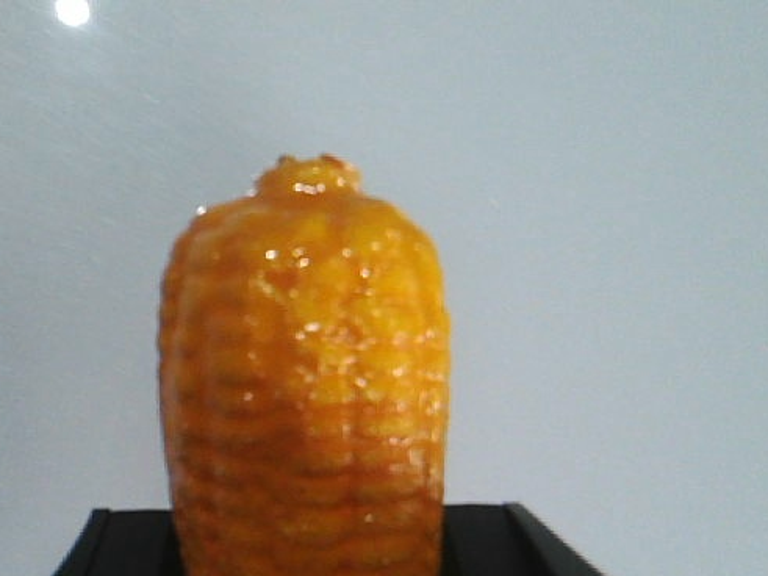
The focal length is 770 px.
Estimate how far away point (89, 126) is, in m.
0.220
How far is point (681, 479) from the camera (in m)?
0.234
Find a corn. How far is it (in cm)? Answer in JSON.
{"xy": [305, 332], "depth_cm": 8.8}
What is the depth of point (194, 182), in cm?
22.3
